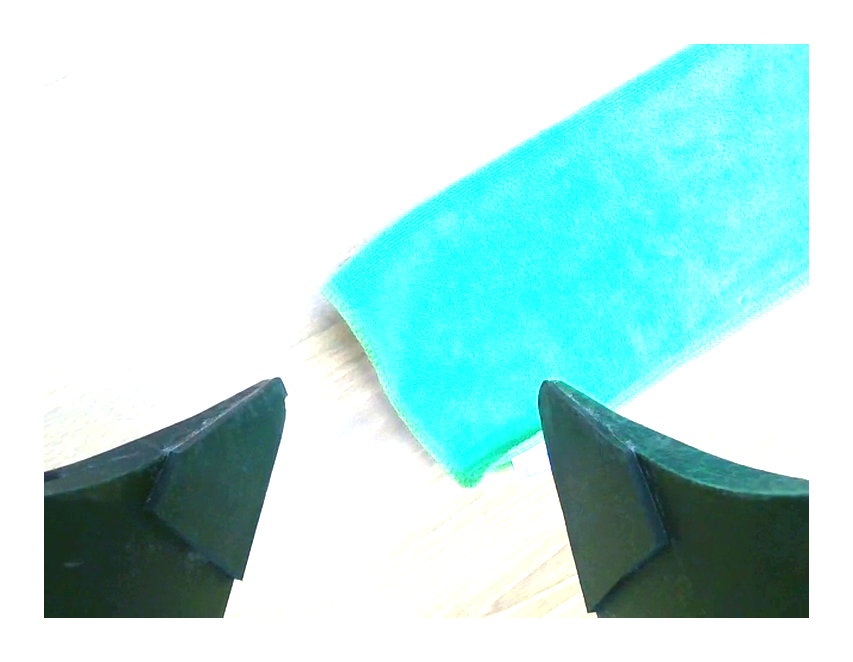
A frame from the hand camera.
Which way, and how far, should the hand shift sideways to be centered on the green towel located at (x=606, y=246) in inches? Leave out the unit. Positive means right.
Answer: 3.9
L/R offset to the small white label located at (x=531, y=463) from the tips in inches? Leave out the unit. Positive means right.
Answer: 2.3
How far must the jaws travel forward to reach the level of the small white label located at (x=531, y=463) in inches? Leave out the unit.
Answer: 0.8
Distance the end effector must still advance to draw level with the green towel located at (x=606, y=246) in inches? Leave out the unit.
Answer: 4.3
